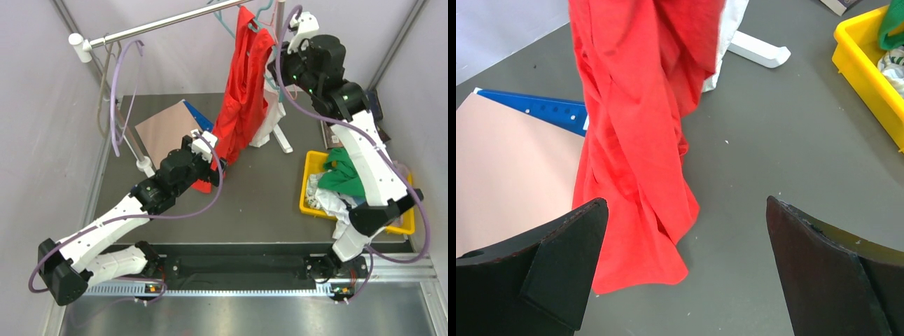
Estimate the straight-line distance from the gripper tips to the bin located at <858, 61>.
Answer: 370mm
